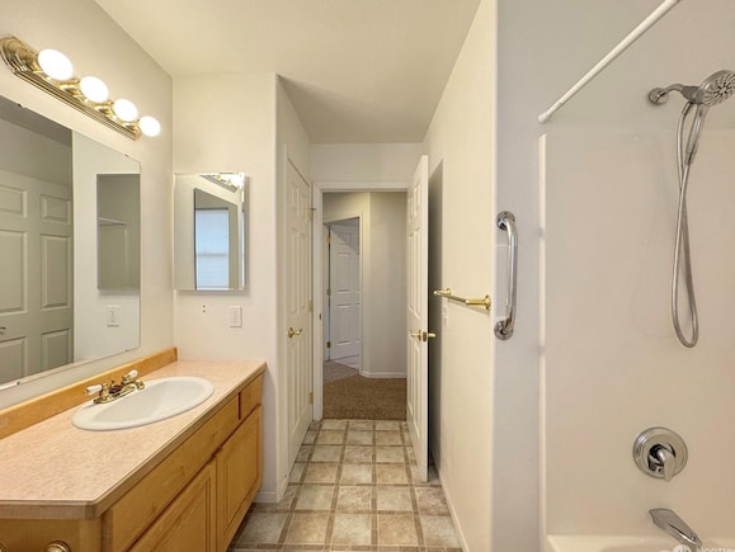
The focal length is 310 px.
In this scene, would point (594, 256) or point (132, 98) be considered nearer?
point (594, 256)

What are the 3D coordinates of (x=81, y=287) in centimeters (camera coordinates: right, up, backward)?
(-115, -4, -125)

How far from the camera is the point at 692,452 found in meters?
1.10

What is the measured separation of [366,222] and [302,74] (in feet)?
7.32

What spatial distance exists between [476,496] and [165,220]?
206 cm

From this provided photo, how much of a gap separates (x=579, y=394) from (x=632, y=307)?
0.36 meters

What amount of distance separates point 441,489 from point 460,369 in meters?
0.91

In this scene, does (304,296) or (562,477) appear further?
(304,296)

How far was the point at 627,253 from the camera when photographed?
112cm

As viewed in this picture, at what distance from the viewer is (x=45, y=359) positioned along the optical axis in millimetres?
1112

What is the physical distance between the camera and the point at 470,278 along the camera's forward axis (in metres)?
1.44

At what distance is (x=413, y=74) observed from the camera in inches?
70.5

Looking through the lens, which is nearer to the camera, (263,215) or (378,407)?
(263,215)

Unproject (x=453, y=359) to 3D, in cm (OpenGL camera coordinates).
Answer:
(47, -46, -174)

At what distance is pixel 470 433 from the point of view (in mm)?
1420

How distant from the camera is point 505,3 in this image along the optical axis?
1.14 meters

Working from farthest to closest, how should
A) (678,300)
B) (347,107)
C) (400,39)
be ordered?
(347,107)
(400,39)
(678,300)

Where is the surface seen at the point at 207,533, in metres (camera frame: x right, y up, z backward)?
(-0.61, -0.97, -1.19)

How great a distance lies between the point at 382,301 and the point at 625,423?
293 centimetres

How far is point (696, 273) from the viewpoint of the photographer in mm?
1100

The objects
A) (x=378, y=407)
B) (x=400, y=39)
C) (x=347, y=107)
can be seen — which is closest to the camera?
(x=400, y=39)

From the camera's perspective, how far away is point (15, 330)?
1020 millimetres

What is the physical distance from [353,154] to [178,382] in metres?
2.15
